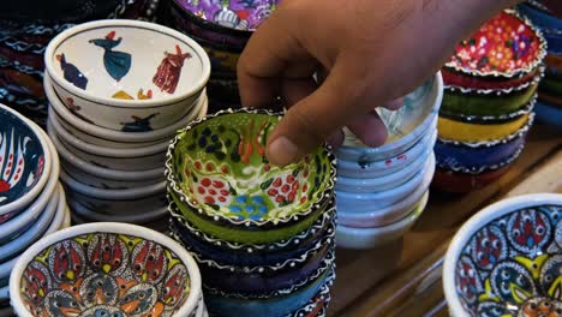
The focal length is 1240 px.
Tell me if the white ceramic bowl seen at 126,73 is beyond 0.9 m from the camera. (Y/N)
Answer: N
1 m — is the green bowl with red flowers seen at 245,179 closer than that to the camera? (Y/N)
Answer: Y
I'd like the distance from the camera to the stacked white bowls seen at 388,173.
Answer: 0.666 m
Is the surface at 558,113 nearer the camera than the surface at 243,195, or is it the reverse?
Answer: the surface at 243,195
